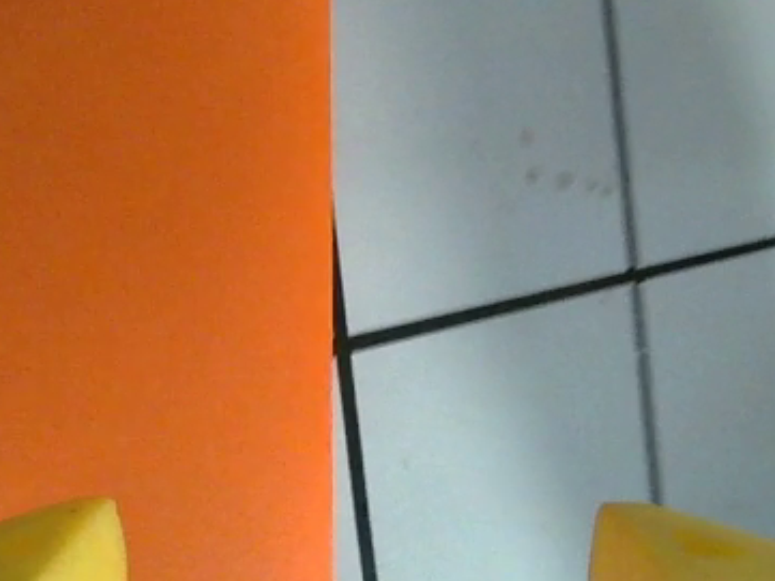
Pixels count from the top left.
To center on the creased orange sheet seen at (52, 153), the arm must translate left.
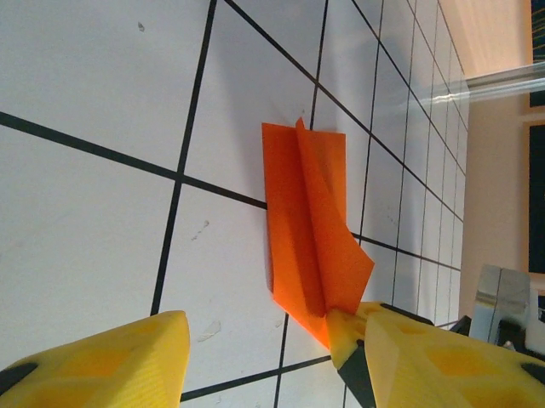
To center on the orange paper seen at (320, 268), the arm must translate right.
